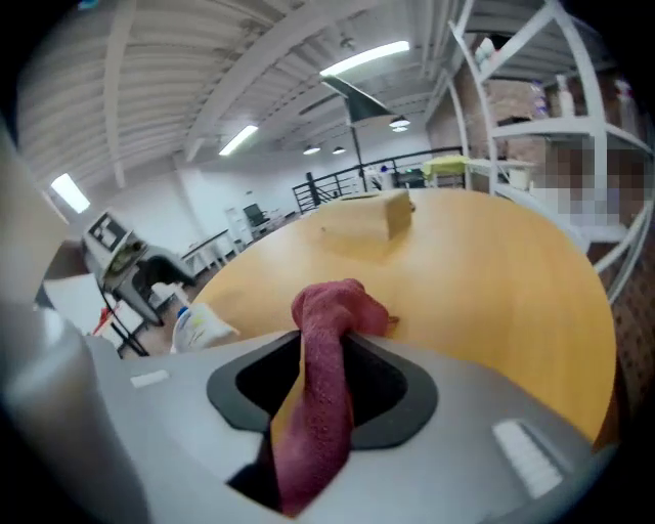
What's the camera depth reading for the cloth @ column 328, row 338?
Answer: Looks like 8.3 centimetres.
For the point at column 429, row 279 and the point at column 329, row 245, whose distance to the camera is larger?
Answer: The point at column 329, row 245 is further.
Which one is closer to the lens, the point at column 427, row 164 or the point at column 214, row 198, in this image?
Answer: the point at column 427, row 164
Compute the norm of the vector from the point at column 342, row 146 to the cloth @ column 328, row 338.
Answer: That's roughly 646.2 centimetres.
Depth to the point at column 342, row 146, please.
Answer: The depth is 502.4 centimetres.
